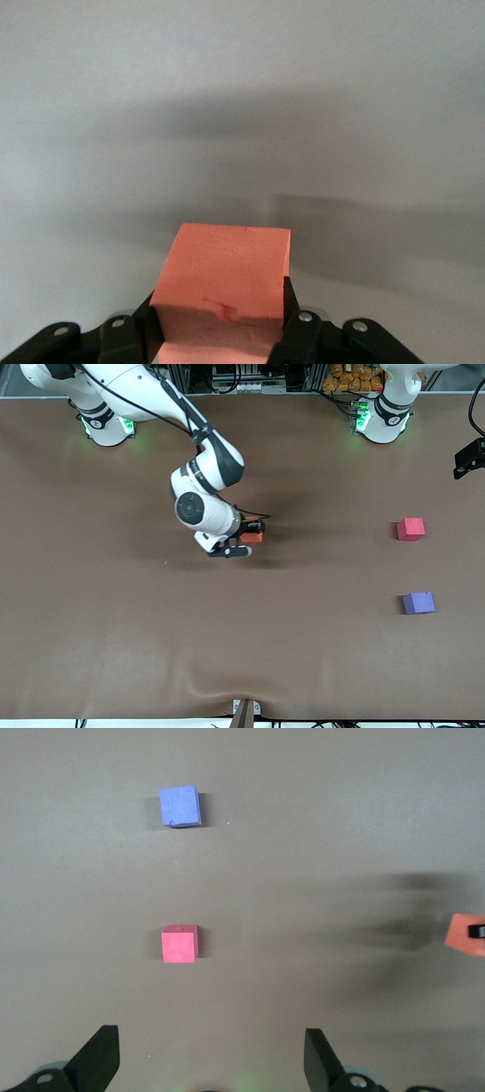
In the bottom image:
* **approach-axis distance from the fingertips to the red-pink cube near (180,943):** 42.5cm
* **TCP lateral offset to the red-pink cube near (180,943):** 8.5cm left
